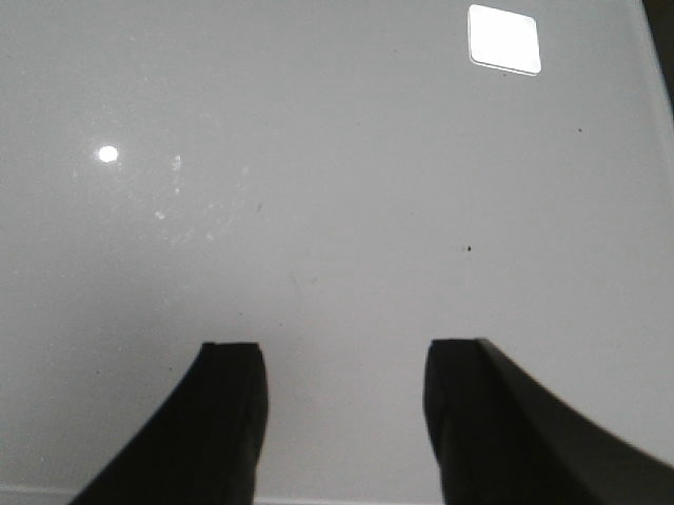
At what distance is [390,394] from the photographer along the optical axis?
0.318 m

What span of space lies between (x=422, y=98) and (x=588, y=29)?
20.3 centimetres

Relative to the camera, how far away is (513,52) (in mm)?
461

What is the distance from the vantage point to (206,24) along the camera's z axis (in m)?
0.402

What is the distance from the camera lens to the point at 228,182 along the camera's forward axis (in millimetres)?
352

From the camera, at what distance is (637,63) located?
19.25 inches

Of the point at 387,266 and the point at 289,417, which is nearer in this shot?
the point at 289,417

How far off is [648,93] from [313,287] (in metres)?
0.369

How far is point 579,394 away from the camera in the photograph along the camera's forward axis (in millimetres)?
344

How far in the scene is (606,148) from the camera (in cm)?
43.7

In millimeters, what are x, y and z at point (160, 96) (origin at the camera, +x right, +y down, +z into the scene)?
(-122, -102, 368)

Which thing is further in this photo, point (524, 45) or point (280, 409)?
point (524, 45)

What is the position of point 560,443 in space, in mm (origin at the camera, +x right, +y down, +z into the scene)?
(32, 29, 74)

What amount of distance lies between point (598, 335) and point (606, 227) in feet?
0.293

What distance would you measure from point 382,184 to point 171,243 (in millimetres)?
153

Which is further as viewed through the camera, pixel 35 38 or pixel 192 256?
pixel 35 38

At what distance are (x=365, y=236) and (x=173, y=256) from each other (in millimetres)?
127

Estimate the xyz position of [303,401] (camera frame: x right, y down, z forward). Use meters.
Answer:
(-0.018, 0.095, 0.306)

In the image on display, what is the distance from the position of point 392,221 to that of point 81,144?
21.3 centimetres

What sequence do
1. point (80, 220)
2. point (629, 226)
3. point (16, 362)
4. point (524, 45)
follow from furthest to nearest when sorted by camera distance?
point (524, 45) → point (629, 226) → point (80, 220) → point (16, 362)

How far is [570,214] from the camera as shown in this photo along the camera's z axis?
0.402 meters

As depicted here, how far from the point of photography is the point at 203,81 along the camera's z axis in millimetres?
381

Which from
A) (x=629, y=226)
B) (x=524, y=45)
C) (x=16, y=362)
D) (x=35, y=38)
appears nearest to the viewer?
(x=16, y=362)
